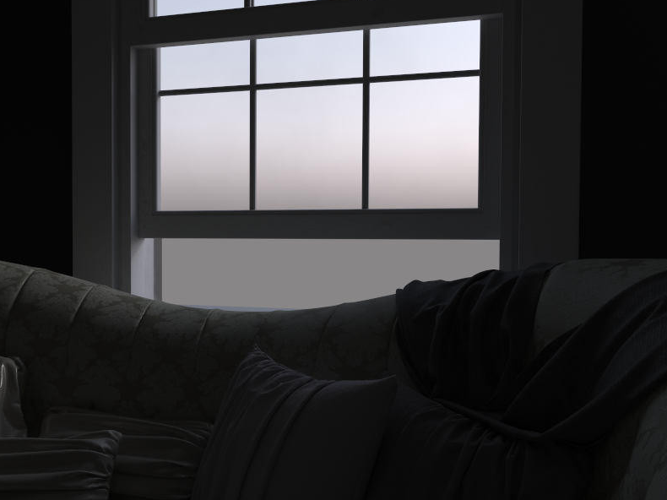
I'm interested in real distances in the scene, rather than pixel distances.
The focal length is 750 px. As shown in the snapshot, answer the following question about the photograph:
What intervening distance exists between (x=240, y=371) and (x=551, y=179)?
1.14 meters

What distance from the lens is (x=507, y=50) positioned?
2.40 m

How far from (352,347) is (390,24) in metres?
1.17

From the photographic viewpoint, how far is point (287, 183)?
271cm

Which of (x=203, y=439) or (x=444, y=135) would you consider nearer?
(x=203, y=439)

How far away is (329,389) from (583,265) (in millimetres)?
646

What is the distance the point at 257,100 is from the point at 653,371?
1.87 metres

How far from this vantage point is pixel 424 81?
256 cm

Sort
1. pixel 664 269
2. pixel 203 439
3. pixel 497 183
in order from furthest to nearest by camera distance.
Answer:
pixel 497 183 > pixel 203 439 > pixel 664 269

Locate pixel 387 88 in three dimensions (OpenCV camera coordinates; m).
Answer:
(0.18, -0.56, 2.60)

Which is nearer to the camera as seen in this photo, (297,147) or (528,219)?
(528,219)

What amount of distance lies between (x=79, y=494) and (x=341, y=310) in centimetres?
82

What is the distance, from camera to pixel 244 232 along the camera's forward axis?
2.73 meters

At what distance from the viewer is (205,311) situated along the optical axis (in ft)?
7.50

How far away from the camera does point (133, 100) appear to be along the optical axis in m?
2.83

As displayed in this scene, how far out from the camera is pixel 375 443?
1603 mm

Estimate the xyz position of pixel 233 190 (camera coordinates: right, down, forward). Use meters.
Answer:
(-0.37, -0.22, 2.78)

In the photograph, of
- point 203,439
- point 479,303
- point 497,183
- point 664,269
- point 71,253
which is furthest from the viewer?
point 71,253

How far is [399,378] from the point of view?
187cm

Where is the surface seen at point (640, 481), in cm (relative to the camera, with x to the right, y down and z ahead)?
(45, 34, 110)

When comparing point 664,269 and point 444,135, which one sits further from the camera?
point 444,135

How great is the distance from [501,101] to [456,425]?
126 cm

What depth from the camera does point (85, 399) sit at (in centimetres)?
216
